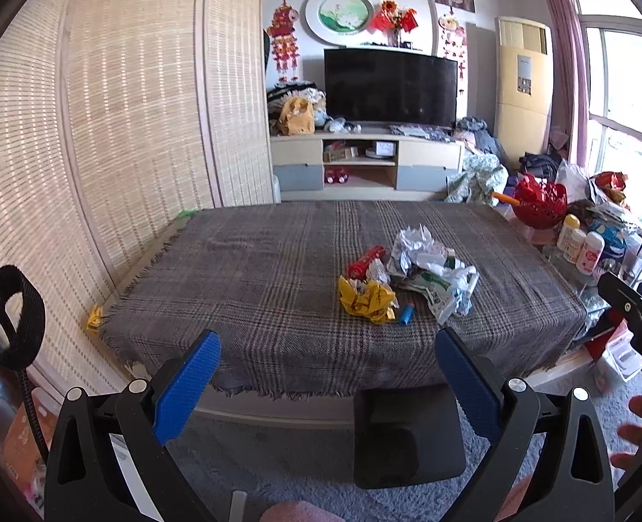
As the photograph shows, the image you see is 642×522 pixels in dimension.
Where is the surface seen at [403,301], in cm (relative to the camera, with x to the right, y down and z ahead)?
(13.6, 6.7, 41.6)

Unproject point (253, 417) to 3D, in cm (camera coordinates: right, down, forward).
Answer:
(-17.3, 39.3, 56.4)

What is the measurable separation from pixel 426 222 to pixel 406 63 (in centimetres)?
173.5

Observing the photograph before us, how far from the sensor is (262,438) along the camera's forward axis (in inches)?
21.63

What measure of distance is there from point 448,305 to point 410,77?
2011 millimetres

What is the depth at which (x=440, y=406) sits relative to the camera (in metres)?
0.393

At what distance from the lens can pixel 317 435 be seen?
1.847 ft

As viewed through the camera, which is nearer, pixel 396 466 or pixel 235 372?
pixel 235 372

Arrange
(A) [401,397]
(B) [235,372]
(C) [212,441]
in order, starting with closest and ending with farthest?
(B) [235,372]
(A) [401,397]
(C) [212,441]

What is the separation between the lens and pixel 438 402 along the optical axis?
0.401m

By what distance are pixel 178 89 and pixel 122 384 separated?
2.925ft

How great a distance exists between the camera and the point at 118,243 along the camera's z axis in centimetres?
65.8

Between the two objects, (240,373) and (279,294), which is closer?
(240,373)

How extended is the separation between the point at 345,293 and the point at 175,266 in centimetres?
39.7

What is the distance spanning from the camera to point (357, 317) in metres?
0.395

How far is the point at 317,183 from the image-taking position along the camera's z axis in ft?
5.842

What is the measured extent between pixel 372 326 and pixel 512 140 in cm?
211.0

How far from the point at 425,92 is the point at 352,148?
0.804 meters

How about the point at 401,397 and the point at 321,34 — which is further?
the point at 321,34

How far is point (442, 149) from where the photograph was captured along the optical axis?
1.548 metres

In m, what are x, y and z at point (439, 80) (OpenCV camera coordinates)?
(0.941, -1.446, 1.590)

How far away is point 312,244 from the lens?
580 mm

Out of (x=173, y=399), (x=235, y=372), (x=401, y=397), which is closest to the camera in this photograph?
(x=173, y=399)
